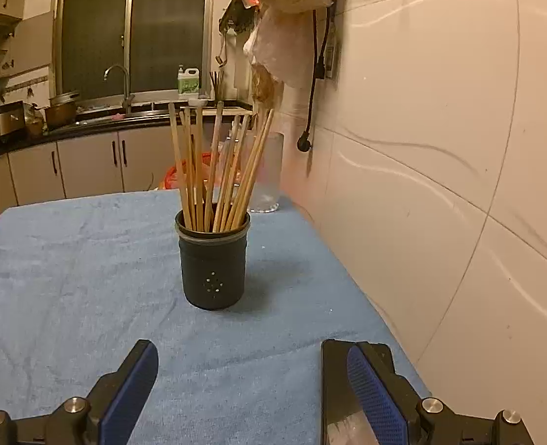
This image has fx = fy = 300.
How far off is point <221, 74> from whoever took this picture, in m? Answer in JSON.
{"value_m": 1.838}
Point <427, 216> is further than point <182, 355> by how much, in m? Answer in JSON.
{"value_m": 0.139}
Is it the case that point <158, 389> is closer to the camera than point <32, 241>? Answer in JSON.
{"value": true}
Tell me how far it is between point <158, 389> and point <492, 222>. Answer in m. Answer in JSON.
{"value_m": 0.399}
